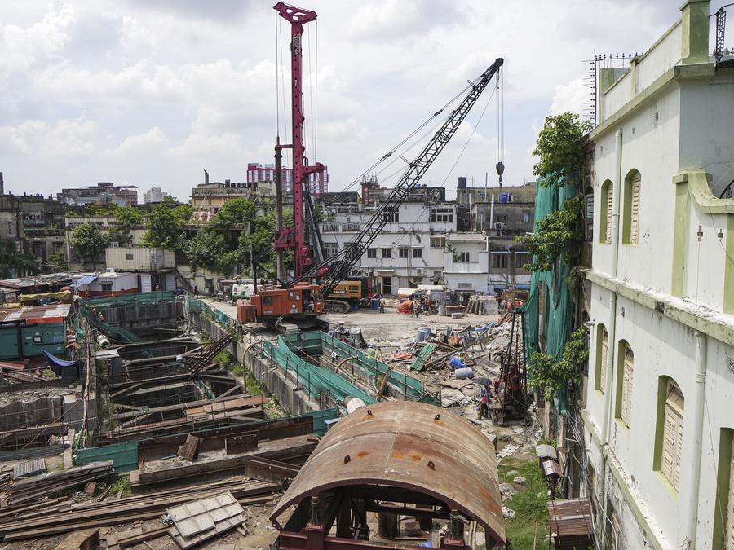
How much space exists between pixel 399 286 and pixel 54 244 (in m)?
36.0

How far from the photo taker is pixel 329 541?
23.0ft

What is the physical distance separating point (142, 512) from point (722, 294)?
12271 millimetres

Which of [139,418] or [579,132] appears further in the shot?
[139,418]

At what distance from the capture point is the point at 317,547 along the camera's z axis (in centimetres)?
694

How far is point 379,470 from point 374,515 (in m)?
6.19

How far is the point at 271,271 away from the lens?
50450 mm

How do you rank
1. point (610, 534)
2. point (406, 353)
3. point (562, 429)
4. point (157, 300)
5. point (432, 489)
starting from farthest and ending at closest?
point (157, 300)
point (406, 353)
point (562, 429)
point (610, 534)
point (432, 489)

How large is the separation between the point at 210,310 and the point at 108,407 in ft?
40.3

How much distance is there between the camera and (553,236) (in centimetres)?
1357

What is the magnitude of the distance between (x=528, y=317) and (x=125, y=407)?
17.3 metres

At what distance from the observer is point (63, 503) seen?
1356cm

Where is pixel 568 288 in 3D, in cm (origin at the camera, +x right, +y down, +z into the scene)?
(495, 34, 1391)

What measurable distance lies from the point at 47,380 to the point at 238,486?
12307 mm

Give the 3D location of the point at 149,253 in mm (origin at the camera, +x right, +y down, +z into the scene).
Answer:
(-18555, -1889, 50345)

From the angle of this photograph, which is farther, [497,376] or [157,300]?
[157,300]

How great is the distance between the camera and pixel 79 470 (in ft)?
47.4

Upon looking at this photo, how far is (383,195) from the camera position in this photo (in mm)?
65734

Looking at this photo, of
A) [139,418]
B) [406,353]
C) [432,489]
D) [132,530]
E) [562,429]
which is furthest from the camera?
[406,353]

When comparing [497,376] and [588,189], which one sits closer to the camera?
[588,189]

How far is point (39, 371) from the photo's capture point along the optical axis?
79.7 ft

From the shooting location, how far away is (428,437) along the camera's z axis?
8.08 metres

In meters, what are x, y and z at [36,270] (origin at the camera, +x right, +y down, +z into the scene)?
(-28.17, -0.35, 50.67)
